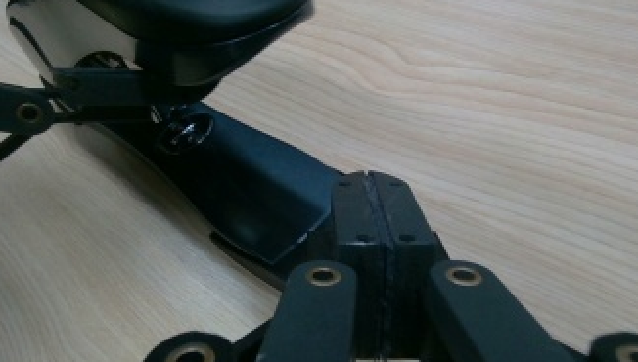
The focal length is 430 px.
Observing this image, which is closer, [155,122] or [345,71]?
[155,122]

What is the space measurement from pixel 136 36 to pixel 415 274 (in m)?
0.08

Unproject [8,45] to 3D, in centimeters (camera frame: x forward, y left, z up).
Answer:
(33.1, 23.9, 10.4)

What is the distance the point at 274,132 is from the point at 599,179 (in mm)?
139

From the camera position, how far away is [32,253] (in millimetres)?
186

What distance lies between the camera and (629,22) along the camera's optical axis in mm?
211

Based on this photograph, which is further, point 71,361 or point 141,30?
point 71,361

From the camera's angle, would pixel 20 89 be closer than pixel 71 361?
Yes

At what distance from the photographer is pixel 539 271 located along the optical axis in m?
0.14

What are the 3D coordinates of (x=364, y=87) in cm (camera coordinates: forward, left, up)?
(21.7, -2.4, 4.8)

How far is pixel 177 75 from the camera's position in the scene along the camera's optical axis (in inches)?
3.97

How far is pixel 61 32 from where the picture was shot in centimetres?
14.6

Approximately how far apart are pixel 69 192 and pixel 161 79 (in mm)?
130

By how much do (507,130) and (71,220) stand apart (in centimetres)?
19.8

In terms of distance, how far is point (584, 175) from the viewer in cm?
15.8

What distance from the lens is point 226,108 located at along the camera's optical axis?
0.23 meters

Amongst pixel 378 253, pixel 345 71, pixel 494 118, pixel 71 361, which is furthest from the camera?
pixel 345 71

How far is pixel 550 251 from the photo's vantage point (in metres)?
0.14

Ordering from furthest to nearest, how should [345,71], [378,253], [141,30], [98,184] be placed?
[345,71], [98,184], [141,30], [378,253]

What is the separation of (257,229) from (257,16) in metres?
0.09

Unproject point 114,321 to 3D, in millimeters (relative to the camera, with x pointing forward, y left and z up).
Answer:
(156, 74, -51)

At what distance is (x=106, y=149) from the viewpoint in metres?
0.22

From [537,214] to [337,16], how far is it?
0.18 meters
